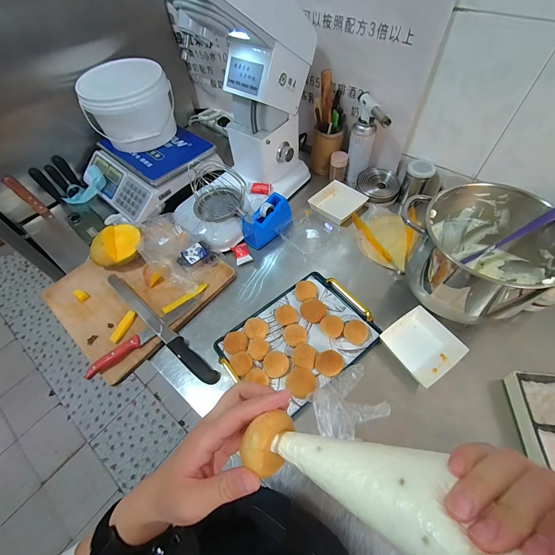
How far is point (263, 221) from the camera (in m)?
0.723
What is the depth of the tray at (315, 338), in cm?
59.6
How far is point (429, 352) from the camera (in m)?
0.567
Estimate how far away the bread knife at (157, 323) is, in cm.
63.2
